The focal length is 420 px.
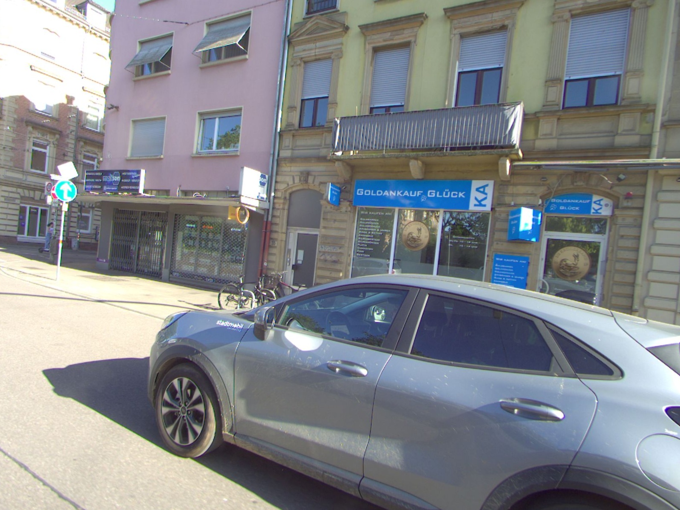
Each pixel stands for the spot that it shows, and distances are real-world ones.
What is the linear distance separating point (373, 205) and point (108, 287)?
815cm

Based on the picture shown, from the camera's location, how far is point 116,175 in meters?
15.2

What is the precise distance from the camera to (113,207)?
57.2ft

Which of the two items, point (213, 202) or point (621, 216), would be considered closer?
point (621, 216)

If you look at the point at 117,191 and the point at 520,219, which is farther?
the point at 117,191

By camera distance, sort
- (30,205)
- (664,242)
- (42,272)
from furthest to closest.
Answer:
1. (30,205)
2. (42,272)
3. (664,242)

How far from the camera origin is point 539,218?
31.2 ft

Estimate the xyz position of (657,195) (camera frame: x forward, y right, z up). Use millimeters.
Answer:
(8751, 6369, 1144)

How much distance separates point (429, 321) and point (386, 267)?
9.32 metres

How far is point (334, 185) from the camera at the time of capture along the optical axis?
476 inches

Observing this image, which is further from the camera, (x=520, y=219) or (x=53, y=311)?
(x=520, y=219)

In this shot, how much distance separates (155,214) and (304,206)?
6987 millimetres

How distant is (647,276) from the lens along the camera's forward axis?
8.76 meters

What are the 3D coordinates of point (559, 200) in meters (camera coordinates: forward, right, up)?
(9.72, 4.94, 1.18)

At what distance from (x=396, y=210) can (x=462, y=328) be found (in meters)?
9.27

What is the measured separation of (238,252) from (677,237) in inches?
447

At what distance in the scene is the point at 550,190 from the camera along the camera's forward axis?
31.7ft

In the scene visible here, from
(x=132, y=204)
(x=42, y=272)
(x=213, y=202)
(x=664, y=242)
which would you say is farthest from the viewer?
(x=132, y=204)

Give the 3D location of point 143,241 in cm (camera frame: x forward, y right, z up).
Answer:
(1642, -784, 53)

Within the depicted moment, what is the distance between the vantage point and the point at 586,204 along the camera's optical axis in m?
9.47

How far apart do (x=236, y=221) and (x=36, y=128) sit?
22373mm

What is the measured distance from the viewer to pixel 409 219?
13.3 metres

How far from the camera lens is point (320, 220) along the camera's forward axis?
12749 mm
